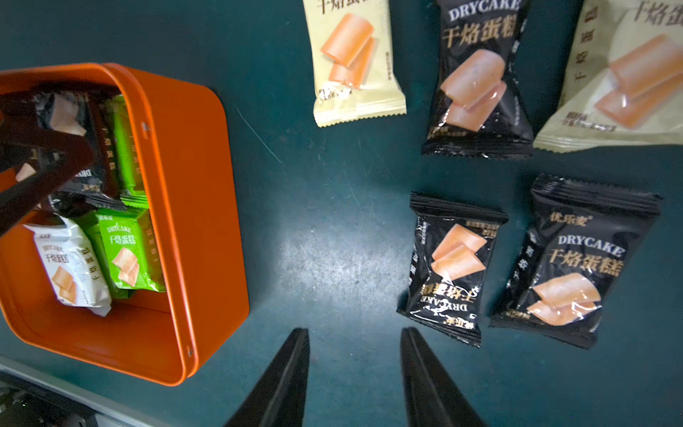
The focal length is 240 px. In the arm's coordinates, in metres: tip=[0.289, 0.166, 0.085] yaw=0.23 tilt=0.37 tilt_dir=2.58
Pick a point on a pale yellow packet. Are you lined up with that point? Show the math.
Pale yellow packet: pixel (349, 27)
Where the gripper would land: (380, 265)
Offset right in the picture ≈ -0.019 m
Offset up in the picture ≈ 0.132 m
Picture right, in the arm's axes = (cos(yaw), sin(yaw)) = (cos(0.23), sin(0.23)) = (0.974, 0.228)
Picture up, in the arm's axes = (-sin(yaw), cos(yaw)) = (-0.228, 0.974)
Move = offset right · picture right + offset up · picture up = -0.019 · (0.974, 0.228) + 0.132 · (-0.228, 0.974) = (-0.049, 0.124) m
Goal = tip + move = (0.289, 0.166) + (-0.049, 0.124) = (0.240, 0.290) m
Distance to move = √((-0.049)² + 0.124²) = 0.133 m
Lined up (within 0.02 m)? 0.133 ≥ 0.02, so no
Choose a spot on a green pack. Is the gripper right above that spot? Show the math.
Green pack: pixel (126, 230)
Where the gripper would land: (380, 265)
Offset right in the picture ≈ -0.191 m
Offset up in the picture ≈ 0.017 m
Picture right, in the arm's axes = (cos(yaw), sin(yaw)) = (cos(0.23), sin(0.23)) = (0.974, 0.228)
Picture up, in the arm's axes = (-sin(yaw), cos(yaw)) = (-0.228, 0.974)
Move = offset right · picture right + offset up · picture up = -0.191 · (0.974, 0.228) + 0.017 · (-0.228, 0.974) = (-0.190, -0.027) m
Goal = tip + move = (0.289, 0.166) + (-0.190, -0.027) = (0.099, 0.139) m
Distance to move = √((-0.190)² + (-0.027)²) = 0.192 m
Lined up (within 0.02 m)? 0.192 ≥ 0.02, so no
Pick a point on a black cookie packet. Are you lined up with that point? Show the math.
Black cookie packet: pixel (480, 125)
Where the gripper would land: (380, 265)
Offset right in the picture ≈ 0.047 m
Offset up in the picture ≈ 0.084 m
Picture right, in the arm's axes = (cos(yaw), sin(yaw)) = (cos(0.23), sin(0.23)) = (0.974, 0.228)
Picture up, in the arm's axes = (-sin(yaw), cos(yaw)) = (-0.228, 0.974)
Move = offset right · picture right + offset up · picture up = 0.047 · (0.974, 0.228) + 0.084 · (-0.228, 0.974) = (0.027, 0.093) m
Goal = tip + move = (0.289, 0.166) + (0.027, 0.093) = (0.316, 0.259) m
Distance to move = √(0.027² + 0.093²) = 0.097 m
Lined up (within 0.02 m)? 0.097 ≥ 0.02, so no
